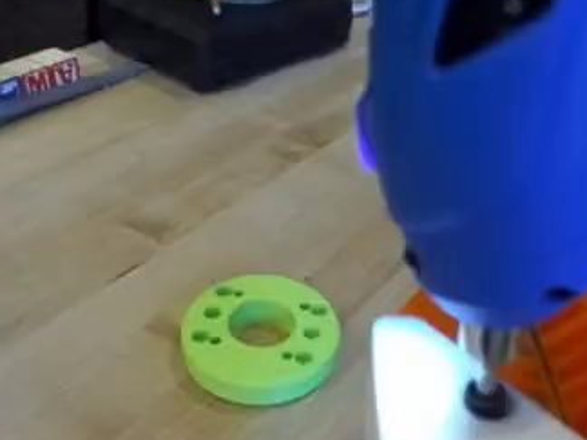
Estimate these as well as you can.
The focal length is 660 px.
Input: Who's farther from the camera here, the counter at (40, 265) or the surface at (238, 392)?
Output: counter at (40, 265)
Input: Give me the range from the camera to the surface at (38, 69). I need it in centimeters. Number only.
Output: 61.2
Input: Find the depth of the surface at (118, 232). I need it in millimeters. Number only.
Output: 468
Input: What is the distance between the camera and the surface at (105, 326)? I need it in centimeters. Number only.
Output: 39.2
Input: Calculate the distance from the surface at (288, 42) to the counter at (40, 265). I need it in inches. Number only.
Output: 14.7
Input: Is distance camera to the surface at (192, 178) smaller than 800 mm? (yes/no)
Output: Yes
